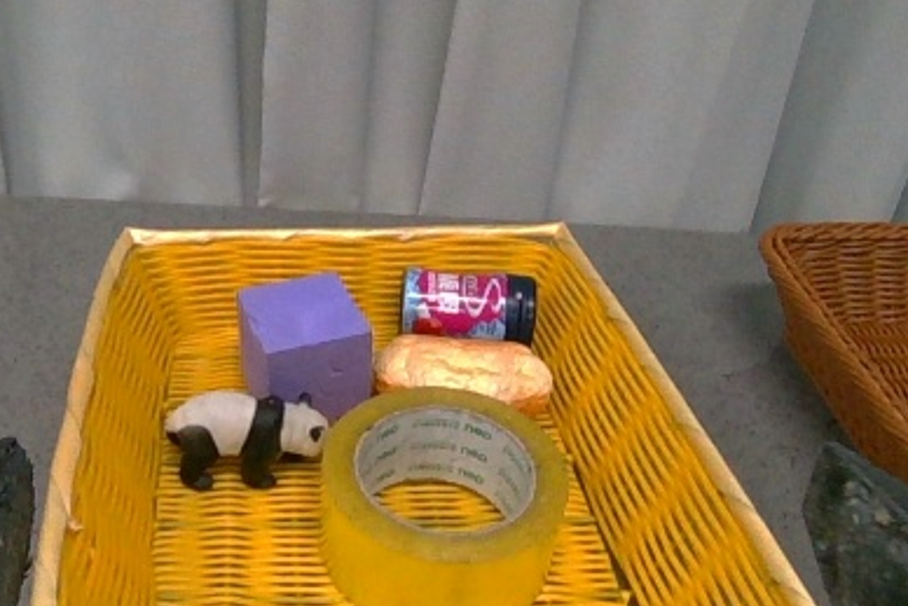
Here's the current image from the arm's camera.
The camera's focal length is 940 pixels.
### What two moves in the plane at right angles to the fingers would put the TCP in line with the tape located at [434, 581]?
To aim the arm at the tape located at [434, 581], jog it 34mm to the right and 223mm down.

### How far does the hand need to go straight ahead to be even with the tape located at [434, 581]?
Depth-wise, along the approach, the tape located at [434, 581] lies in front of the fingers by 195mm.

